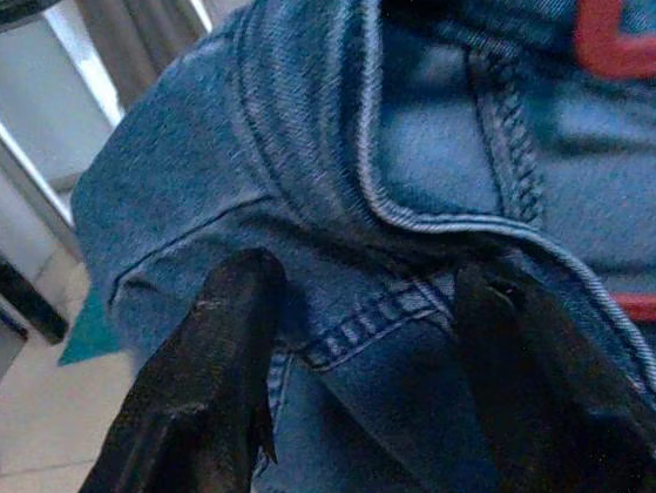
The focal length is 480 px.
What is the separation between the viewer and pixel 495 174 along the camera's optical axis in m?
0.106

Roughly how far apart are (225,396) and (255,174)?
4.7 centimetres

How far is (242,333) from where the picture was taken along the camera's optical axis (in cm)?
7.3

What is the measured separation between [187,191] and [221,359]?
0.055 m

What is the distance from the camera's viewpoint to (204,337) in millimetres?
71

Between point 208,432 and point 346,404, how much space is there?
0.059 metres

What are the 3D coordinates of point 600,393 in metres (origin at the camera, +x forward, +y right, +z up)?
(0.062, 0.035, -0.019)

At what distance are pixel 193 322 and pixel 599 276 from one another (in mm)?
90

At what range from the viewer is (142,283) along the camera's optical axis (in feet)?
0.408

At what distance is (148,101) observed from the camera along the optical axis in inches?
4.40

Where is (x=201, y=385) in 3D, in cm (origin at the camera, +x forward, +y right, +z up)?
(6.2, -1.7, -1.8)

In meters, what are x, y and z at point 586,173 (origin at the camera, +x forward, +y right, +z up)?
(0.105, 0.057, 0.016)

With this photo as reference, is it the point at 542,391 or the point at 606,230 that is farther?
the point at 606,230

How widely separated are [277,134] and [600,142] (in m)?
0.070

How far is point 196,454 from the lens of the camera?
6.0 centimetres

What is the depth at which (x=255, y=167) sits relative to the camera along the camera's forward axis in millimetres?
94

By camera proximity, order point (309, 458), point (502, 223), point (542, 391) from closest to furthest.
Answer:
point (542, 391), point (502, 223), point (309, 458)

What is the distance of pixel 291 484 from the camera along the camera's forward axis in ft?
0.456

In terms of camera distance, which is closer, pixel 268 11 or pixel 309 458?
pixel 268 11

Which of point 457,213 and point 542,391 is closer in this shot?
point 542,391

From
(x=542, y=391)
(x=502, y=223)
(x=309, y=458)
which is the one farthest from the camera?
(x=309, y=458)

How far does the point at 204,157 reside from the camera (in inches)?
4.11

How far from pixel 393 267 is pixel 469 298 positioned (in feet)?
0.057
